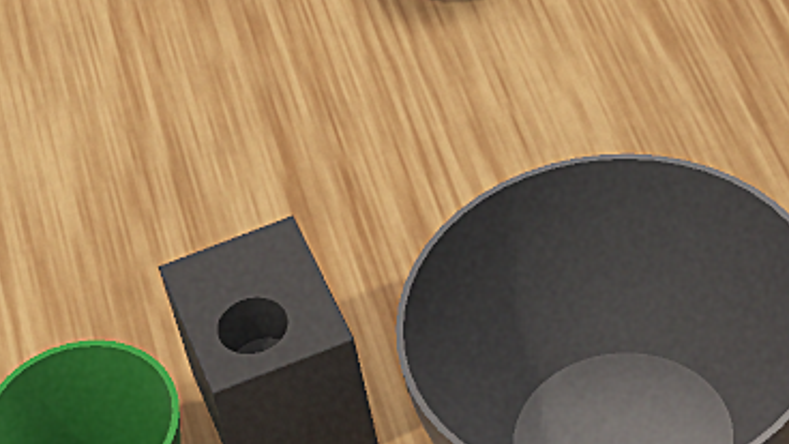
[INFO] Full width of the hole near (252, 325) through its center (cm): 3
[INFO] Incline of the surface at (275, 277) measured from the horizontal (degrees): 0
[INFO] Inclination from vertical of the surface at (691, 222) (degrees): 14
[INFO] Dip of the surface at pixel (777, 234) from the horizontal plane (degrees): 85
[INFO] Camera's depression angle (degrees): 48
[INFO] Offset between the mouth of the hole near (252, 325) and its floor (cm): 3
